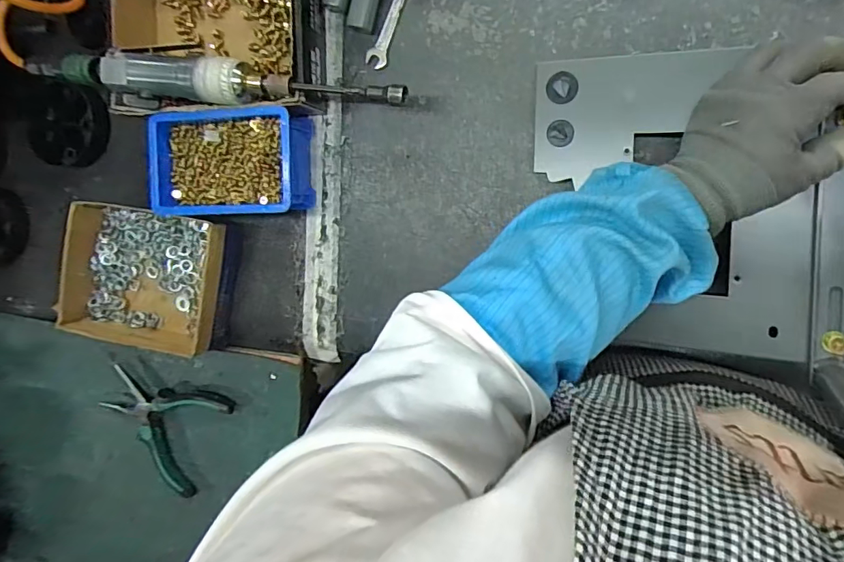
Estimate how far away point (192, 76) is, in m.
0.428
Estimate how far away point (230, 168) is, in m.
0.454
